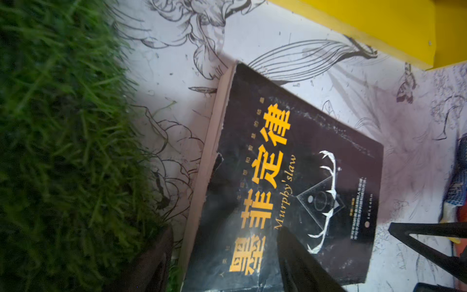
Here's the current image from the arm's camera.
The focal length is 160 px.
If the turf at x=78, y=220 were moved to exactly where the dark book at x=291, y=169 is, would it look bigger in the photo?
=> no
If you average the pixel positions of the turf at x=78, y=220 and the dark book at x=291, y=169, is the result to the left or right of the turf at x=78, y=220?
=> right
If this photo were flipped top to bottom, would the dark book at x=291, y=169 appear to the left or right of the turf at x=78, y=220?
=> right
Which would a lidar pulse from the camera bounce back from later: the dark book at x=291, y=169 or the turf at x=78, y=220?
=> the dark book
